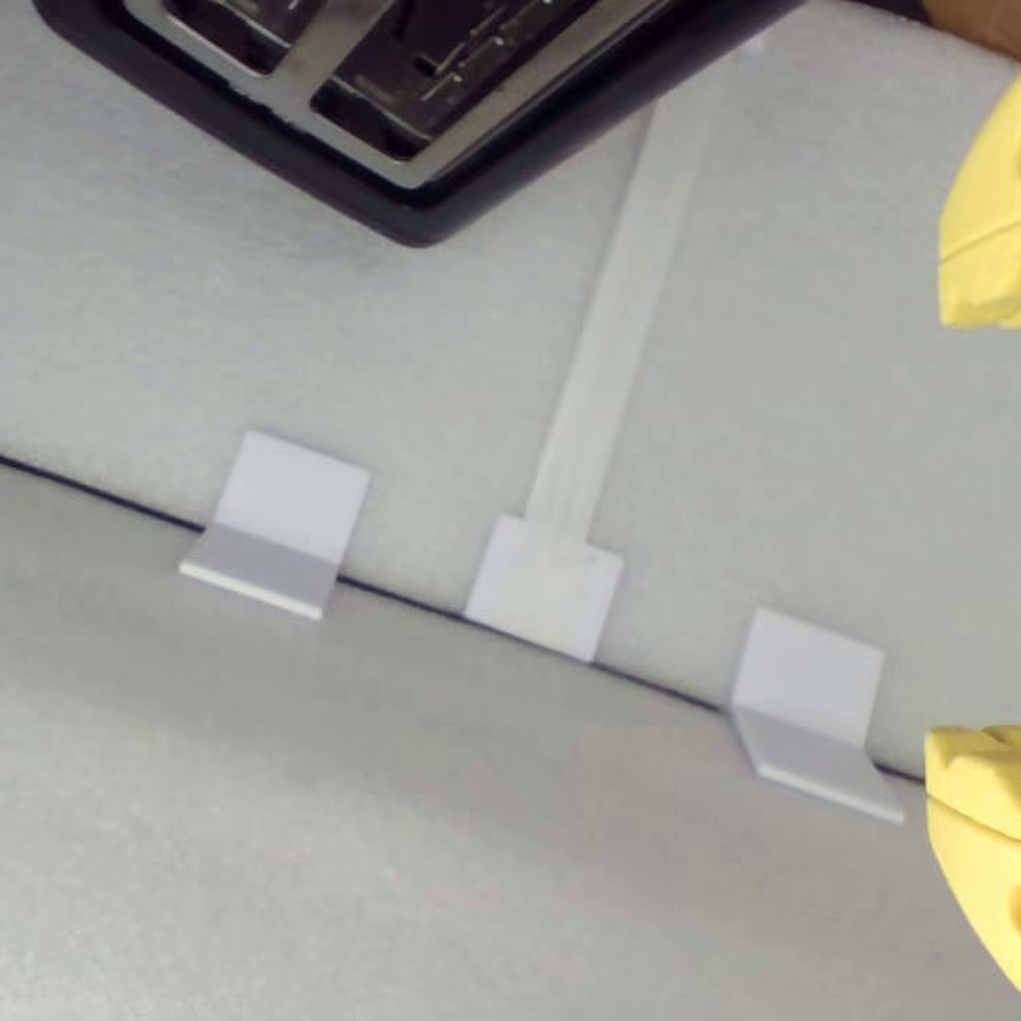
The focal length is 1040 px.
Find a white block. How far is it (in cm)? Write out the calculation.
Position in the image: (265, 555)
Edges: (220, 503), (346, 546)
Size in pixels = sqrt((346 - 220)^2 + (546 - 503)^2) = 133 px
Real size ≈ 7.5 cm
Distance = focal length * real size / size in pixels = 1040 * 7.5 / 133 = 58.6 cm
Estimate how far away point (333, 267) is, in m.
0.621
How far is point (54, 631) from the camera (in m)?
0.466
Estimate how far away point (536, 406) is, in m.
0.601
